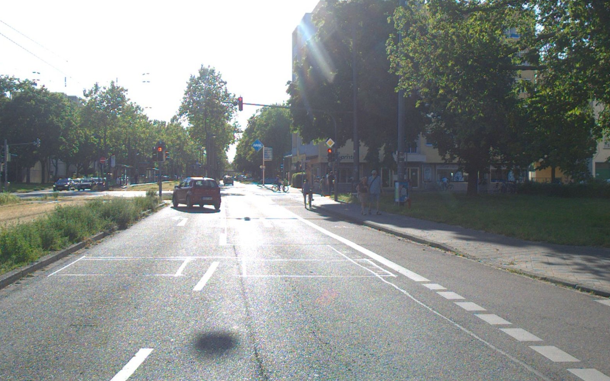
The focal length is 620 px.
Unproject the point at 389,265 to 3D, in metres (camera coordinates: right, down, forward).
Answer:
(1.49, 1.25, 11.01)

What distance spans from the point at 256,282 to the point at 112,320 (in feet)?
9.22

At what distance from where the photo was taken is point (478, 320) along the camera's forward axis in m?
6.58

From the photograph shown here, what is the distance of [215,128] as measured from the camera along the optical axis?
250 ft

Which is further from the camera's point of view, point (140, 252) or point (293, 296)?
point (140, 252)

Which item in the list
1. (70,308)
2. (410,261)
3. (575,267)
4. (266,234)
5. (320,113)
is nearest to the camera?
(70,308)

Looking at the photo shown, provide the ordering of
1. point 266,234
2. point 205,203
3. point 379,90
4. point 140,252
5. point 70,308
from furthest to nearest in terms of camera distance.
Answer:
point 379,90, point 205,203, point 266,234, point 140,252, point 70,308

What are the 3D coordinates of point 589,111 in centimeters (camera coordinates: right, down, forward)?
(927, -244, 2037)

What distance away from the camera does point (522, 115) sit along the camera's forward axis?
64.4ft

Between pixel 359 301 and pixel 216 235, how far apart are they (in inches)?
359

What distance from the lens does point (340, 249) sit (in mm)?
13435

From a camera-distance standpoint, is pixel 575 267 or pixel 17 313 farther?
pixel 575 267

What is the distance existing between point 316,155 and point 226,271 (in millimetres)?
60846

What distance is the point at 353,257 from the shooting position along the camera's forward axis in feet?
38.9

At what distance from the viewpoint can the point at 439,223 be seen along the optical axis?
1984cm

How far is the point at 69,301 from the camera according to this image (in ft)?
24.5

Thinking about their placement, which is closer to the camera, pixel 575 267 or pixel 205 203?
pixel 575 267

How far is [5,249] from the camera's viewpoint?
1059cm

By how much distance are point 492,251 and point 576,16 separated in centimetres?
471

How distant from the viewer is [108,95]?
243 ft

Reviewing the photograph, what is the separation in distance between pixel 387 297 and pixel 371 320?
1.31 metres

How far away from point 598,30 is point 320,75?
28196 mm

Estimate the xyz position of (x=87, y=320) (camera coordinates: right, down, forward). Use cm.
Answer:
(-225, 129, 647)
